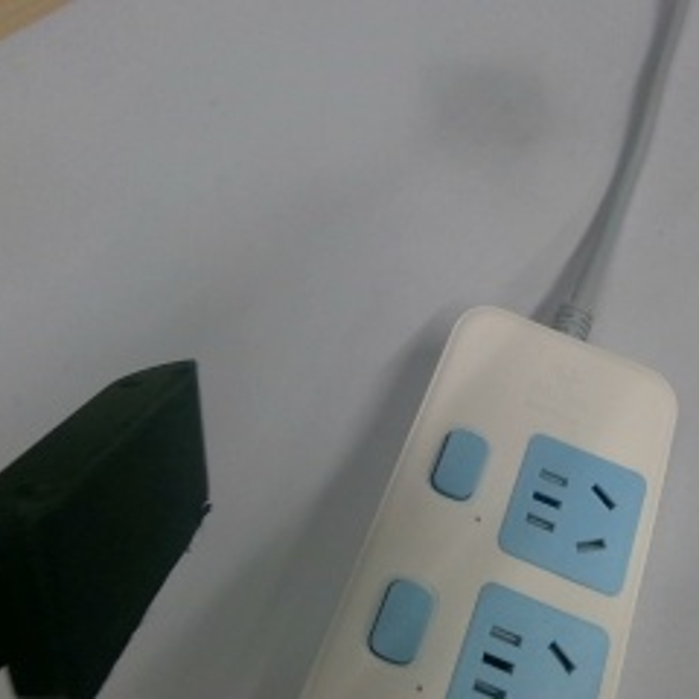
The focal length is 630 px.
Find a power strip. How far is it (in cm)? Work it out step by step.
Location: (484, 610)
Endpoints: (384, 494), (634, 598)
Size in the image = sqrt((634 - 384)^2 + (598 - 494)^2) = 271 px
True size: about 7.0 cm
Depth = focal length * true size / size in the image = 630 * 7.0 / 271 = 16.3 cm
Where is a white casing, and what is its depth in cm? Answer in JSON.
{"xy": [528, 382], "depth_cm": 18.4}
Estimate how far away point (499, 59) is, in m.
0.275
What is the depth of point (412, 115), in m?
0.258
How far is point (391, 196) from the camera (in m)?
0.241
